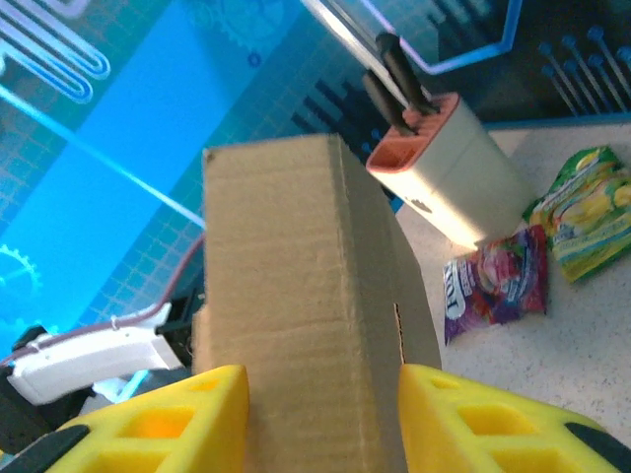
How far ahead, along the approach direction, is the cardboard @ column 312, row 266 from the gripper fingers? 24 mm.
